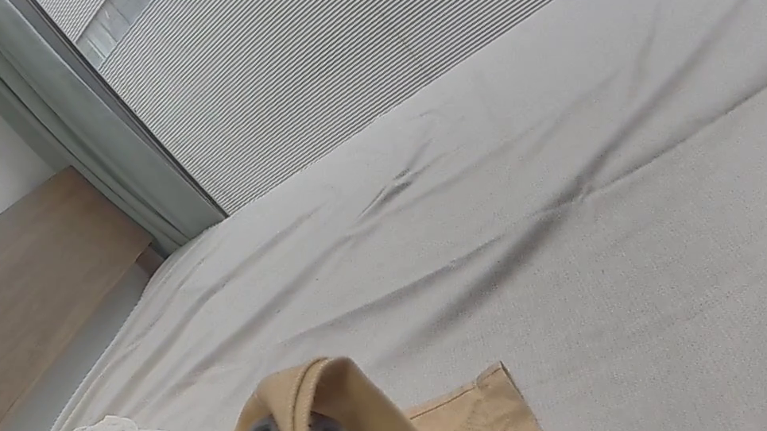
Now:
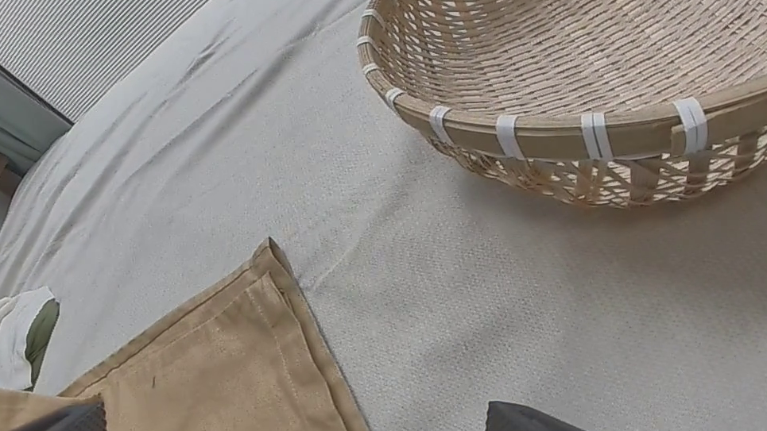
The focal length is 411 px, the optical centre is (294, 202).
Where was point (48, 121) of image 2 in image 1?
[201, 208]
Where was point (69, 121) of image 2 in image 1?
[223, 212]
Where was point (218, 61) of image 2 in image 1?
[422, 199]
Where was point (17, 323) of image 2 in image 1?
out of view
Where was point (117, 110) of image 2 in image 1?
[280, 221]
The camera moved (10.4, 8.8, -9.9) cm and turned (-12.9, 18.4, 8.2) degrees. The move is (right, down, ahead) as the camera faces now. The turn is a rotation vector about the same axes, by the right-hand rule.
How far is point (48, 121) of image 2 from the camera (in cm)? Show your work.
In image 1: (201, 208)
Lens distortion: too large to triangulate
Depth ≈ 122.3 cm
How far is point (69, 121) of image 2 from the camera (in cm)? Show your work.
In image 1: (223, 212)
Lens distortion: too large to triangulate
Depth ≈ 129.7 cm
